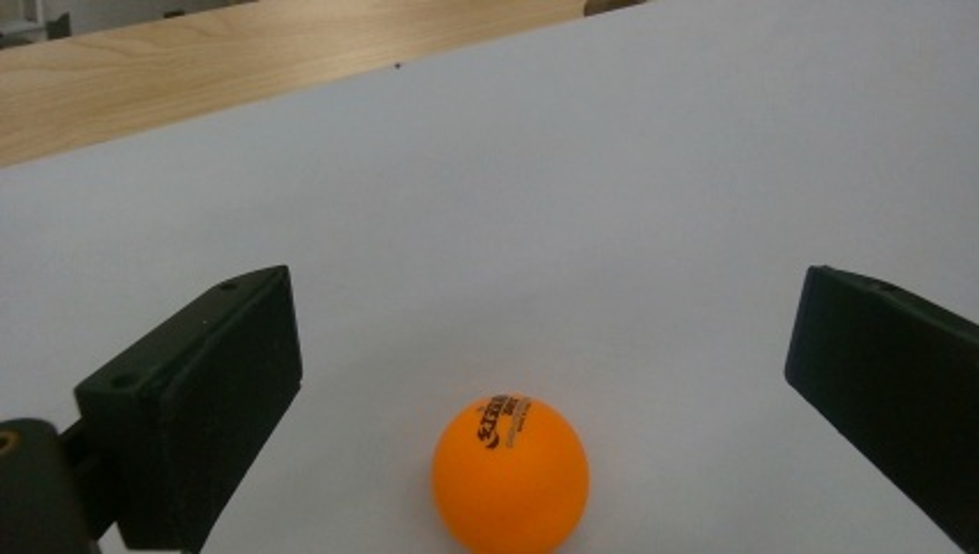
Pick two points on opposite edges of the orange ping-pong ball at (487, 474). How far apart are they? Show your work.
True size ~ 3.8 cm
Opposite edges: (432, 474), (589, 474)
Apparent size = 589 - 432 = 157 px
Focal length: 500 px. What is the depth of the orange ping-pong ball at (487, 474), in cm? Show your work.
Depth = focal length * true size / apparent size = 500 * 3.8 / 157 = 12.1 cm
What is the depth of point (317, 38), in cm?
26.7
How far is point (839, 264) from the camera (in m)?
0.20
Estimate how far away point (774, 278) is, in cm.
19.1
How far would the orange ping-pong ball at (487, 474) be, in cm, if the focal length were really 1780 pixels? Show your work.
Depth = focal length * true size / apparent size = 1780 * 3.8 / 157 = 43.1 cm
